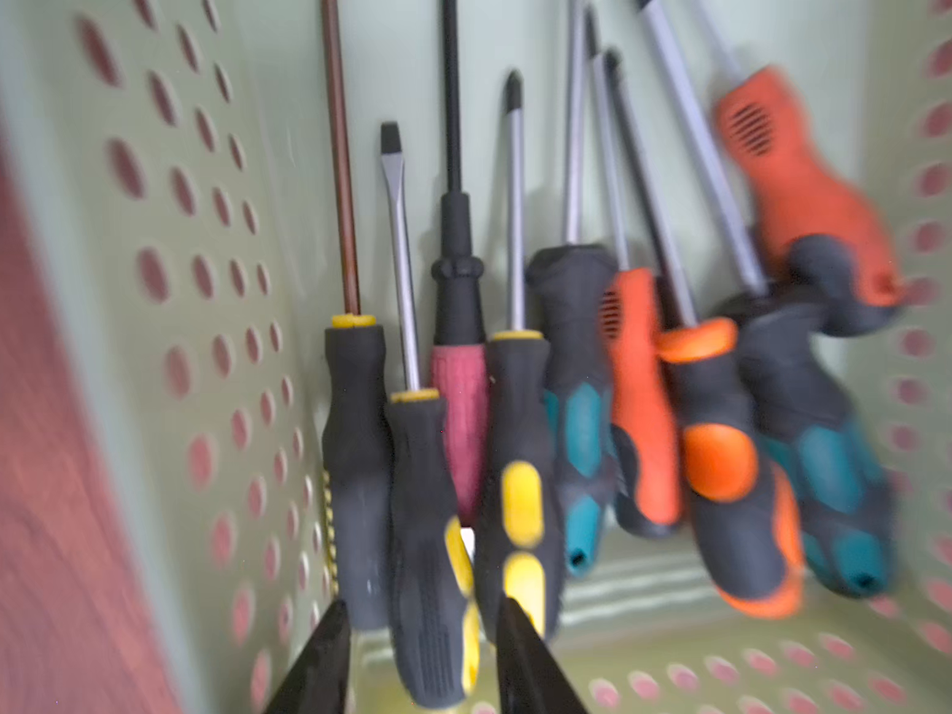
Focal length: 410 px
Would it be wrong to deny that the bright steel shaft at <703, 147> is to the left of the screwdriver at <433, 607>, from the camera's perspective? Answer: no
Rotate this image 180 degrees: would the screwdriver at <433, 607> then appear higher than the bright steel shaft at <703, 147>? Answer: yes
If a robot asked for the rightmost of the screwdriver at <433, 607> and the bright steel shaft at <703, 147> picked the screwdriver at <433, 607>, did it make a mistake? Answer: yes
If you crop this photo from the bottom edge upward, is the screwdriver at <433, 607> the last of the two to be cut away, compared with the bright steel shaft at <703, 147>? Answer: no
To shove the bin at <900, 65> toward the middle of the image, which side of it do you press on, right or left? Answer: right
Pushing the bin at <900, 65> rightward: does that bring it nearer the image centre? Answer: no
